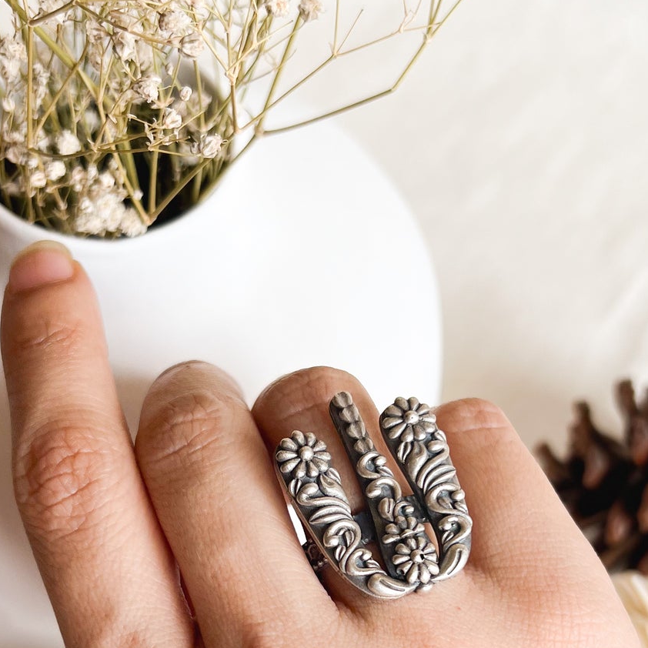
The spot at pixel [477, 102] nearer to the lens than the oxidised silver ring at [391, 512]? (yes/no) no
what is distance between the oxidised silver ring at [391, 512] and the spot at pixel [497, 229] 22.2cm
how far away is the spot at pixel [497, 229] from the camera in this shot 47.8cm
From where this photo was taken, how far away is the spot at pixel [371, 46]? 48.6cm
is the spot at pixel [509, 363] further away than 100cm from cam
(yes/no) no
